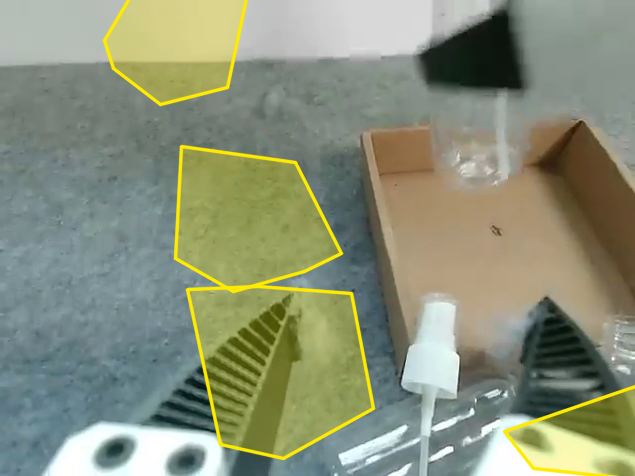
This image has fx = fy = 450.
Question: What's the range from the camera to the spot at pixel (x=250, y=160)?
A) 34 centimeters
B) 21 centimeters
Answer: A

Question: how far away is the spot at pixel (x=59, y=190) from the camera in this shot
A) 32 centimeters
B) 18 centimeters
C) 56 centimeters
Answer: A

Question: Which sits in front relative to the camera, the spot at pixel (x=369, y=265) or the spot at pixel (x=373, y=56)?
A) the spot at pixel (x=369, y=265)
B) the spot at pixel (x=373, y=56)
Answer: A

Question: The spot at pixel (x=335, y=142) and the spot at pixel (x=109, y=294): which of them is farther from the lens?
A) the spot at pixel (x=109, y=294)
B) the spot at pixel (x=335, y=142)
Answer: B

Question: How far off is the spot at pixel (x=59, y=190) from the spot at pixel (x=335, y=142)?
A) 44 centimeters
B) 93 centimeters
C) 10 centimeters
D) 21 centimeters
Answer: D

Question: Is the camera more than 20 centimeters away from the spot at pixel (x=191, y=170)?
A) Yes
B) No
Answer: A

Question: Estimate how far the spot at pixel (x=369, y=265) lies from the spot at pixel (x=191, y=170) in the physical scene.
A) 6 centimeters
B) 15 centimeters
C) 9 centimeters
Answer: B

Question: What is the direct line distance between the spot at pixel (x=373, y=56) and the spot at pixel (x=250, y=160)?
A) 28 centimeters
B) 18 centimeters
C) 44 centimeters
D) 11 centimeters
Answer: B

